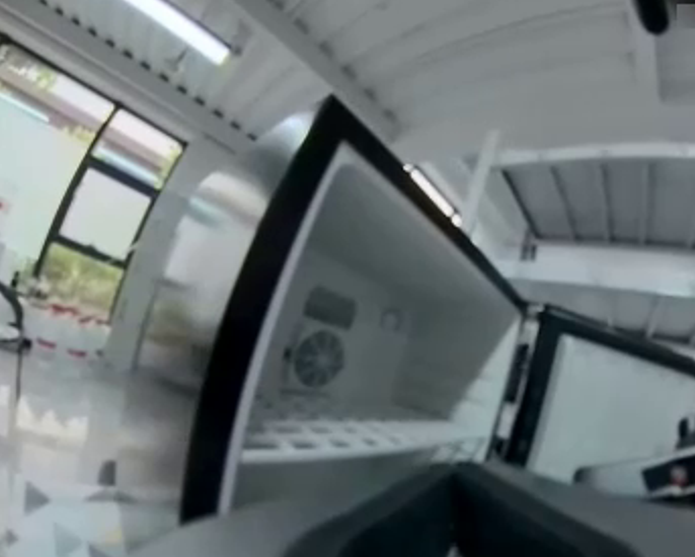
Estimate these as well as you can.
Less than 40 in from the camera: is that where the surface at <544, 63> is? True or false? false
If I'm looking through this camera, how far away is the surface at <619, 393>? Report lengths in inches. The depth is 13.0 in.
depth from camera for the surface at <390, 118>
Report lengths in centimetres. The surface at <390, 118> sits about 245.0 cm away.
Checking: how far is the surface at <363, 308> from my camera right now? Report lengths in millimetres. Roughly 481 mm from the viewpoint.
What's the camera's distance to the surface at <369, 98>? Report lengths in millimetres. 2307 mm.
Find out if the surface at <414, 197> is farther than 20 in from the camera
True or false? false
